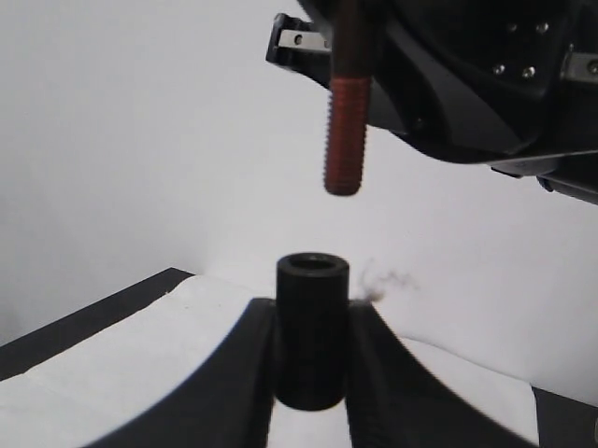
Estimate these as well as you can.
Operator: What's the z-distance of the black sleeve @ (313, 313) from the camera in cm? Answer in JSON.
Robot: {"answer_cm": 10.2}
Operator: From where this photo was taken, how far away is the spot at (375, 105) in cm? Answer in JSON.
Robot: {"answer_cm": 15.6}
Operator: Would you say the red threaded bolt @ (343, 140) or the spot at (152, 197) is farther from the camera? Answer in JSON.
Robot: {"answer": "spot at (152, 197)"}
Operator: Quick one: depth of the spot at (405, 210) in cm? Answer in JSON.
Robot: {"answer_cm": 65.9}
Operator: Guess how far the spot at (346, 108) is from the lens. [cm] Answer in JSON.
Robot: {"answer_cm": 10.5}
